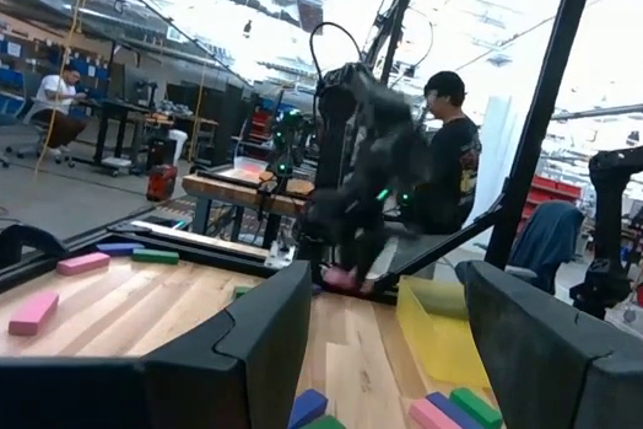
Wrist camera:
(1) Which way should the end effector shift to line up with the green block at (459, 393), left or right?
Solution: right
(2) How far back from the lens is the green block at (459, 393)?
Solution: roughly 490mm
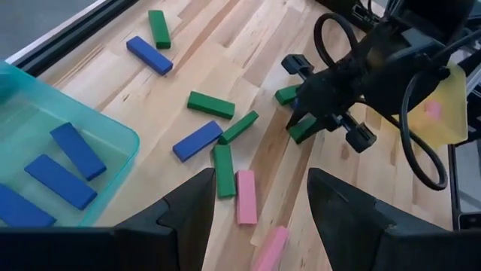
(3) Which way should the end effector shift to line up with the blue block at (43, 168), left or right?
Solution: left
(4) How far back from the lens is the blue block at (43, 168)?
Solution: roughly 274mm
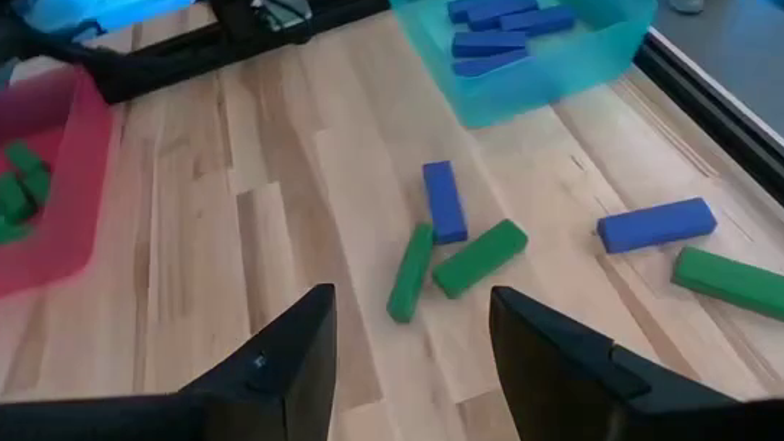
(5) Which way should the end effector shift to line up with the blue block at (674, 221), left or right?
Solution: right
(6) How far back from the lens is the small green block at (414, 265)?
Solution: roughly 356mm
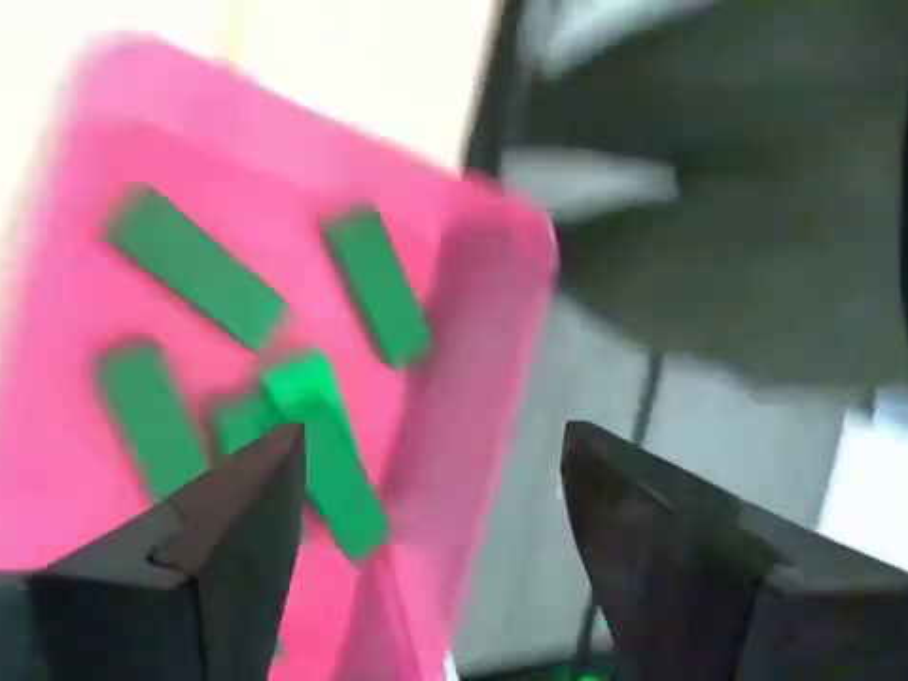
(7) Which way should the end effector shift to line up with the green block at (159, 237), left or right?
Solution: left
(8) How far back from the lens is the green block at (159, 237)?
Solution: roughly 220mm
